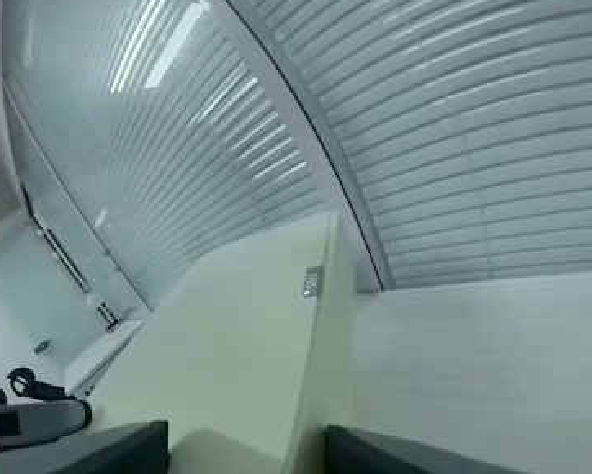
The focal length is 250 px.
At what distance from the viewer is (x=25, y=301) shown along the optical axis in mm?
1585

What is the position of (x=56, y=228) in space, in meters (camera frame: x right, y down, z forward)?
(-1.695, -0.178, 1.309)

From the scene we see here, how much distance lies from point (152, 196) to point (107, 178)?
0.24 metres

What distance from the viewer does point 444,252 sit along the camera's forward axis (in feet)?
1.11

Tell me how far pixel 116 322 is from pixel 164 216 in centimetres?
152.5

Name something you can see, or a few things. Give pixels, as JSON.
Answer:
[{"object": "small metal clip", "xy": [316, 281]}, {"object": "folder", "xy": [239, 380]}]

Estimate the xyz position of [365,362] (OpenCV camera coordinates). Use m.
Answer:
(0.087, 0.140, 0.265)

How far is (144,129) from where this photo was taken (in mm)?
495

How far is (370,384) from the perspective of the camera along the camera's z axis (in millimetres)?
233

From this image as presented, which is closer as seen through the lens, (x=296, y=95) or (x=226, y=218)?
(x=296, y=95)

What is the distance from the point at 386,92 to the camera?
293mm

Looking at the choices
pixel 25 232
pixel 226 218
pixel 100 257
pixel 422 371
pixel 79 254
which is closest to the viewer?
pixel 422 371

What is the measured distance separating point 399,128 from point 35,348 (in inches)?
127.69

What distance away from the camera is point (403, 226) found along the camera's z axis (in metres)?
0.36

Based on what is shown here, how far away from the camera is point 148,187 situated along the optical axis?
1.912 ft

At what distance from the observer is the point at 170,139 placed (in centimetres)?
47.6

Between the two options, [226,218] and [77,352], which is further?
[77,352]

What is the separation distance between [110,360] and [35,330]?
1916 millimetres
